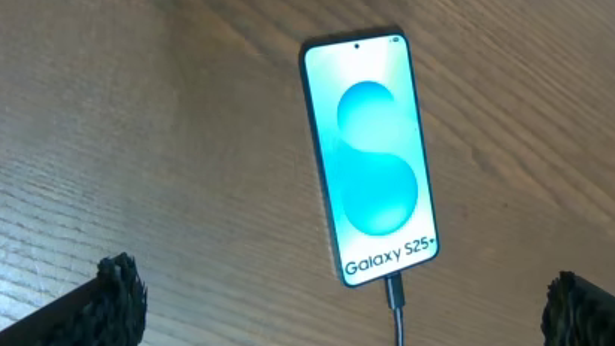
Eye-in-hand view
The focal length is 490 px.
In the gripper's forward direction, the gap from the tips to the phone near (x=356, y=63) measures 222 mm.
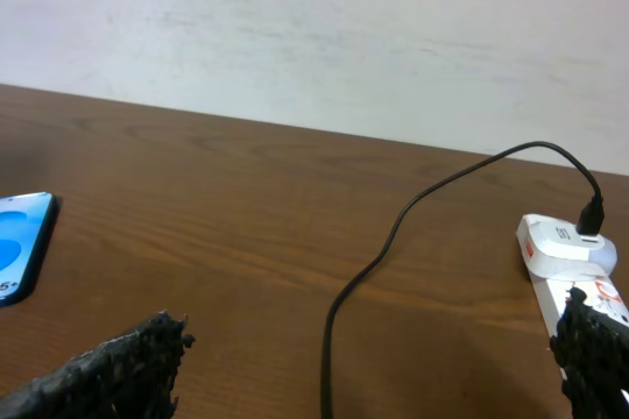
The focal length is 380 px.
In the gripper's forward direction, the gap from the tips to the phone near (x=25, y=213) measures 253 mm.
